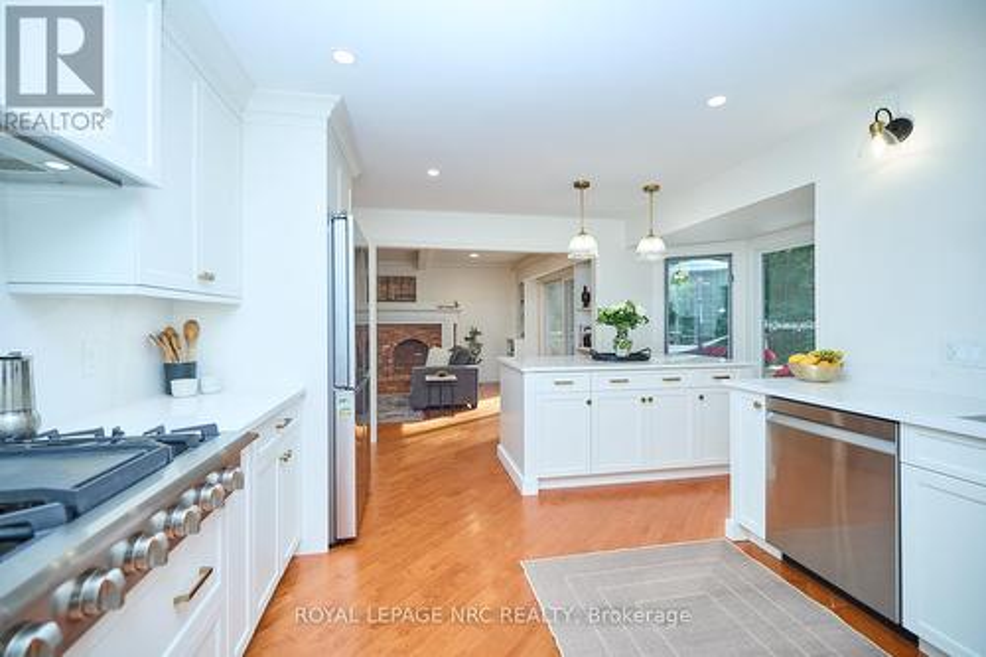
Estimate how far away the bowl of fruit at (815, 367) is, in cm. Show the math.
Opposite edges: (786, 365), (844, 365)
Real size across the view ≈ 31.2 cm
Size in the image = 844 - 786 = 58 px
Focal length ≈ 430 px
Depth = focal length * real size / size in the image = 430 * 31.2 / 58 = 231.3 cm
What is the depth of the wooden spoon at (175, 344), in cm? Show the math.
Opposite edges: (172, 326), (174, 362)
Real size across the view ≈ 16.8 cm
Size in the image = sqrt((174 - 172)^2 + (362 - 326)^2) = 36 px
Depth = focal length * real size / size in the image = 430 * 16.8 / 36 = 200.7 cm
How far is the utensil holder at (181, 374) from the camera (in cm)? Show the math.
Opposite edges: (162, 377), (197, 377)
Real size across the view ≈ 15.6 cm
Size in the image = 197 - 162 = 35 px
Depth = focal length * real size / size in the image = 430 * 15.6 / 35 = 191.7 cm
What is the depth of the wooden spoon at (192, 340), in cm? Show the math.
Opposite edges: (191, 318), (191, 361)
Real size across the view ≈ 20.6 cm
Size in the image = 361 - 318 = 43 px
Depth = focal length * real size / size in the image = 430 * 20.6 / 43 = 206.0 cm
